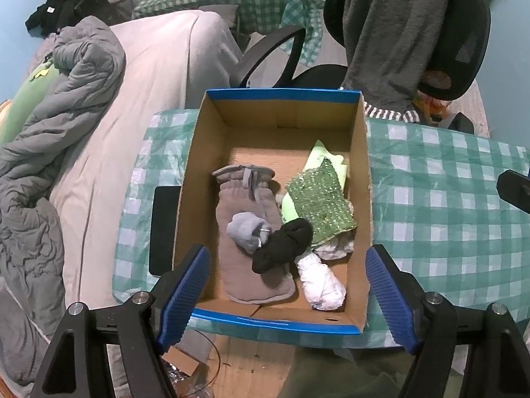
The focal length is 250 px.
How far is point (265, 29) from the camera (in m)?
1.411
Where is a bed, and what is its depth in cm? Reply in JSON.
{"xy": [146, 102], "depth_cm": 79.0}
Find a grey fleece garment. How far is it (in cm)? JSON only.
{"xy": [389, 24], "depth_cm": 51.2}
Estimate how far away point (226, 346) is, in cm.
92.5
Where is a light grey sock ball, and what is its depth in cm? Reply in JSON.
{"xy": [245, 229], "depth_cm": 29.8}
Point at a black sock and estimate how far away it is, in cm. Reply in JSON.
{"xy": [284, 246], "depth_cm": 31.0}
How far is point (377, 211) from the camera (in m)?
0.378
